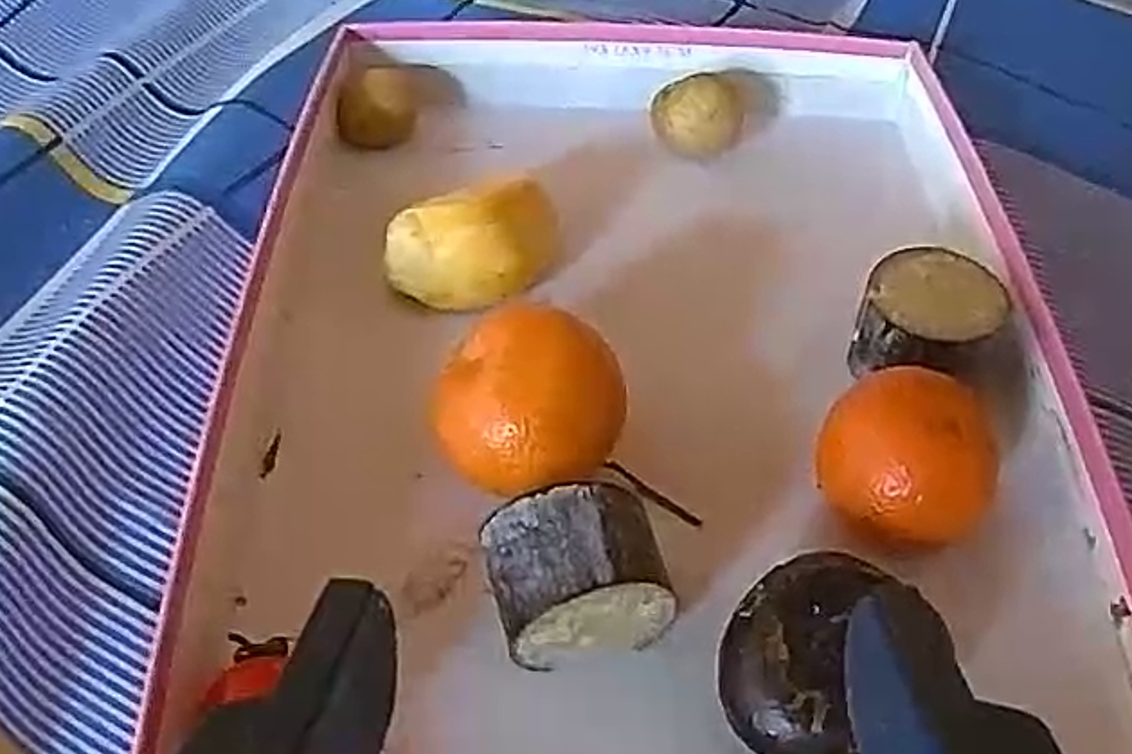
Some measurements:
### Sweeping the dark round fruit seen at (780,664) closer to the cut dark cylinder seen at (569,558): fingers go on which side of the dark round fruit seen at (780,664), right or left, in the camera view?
Right

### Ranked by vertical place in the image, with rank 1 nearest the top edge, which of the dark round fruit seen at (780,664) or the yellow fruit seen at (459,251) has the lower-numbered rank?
The yellow fruit

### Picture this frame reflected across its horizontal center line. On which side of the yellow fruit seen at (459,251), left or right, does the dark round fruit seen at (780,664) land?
Right

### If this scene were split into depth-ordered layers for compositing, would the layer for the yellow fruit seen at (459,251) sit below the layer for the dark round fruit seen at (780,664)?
Yes

